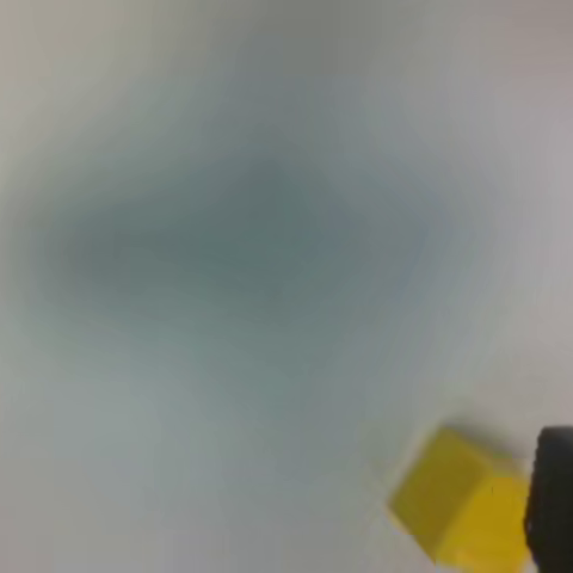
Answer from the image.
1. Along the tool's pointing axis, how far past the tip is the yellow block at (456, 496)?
roughly 12.9 cm
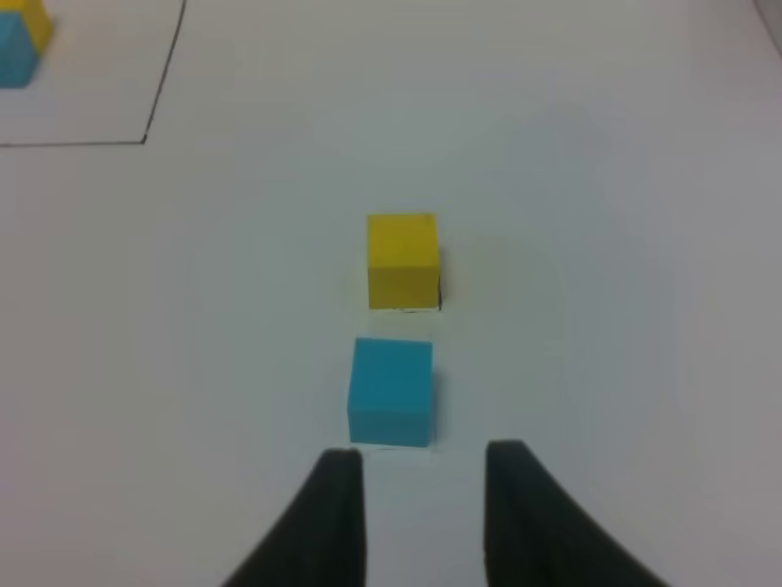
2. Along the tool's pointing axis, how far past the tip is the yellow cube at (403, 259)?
roughly 29.4 cm
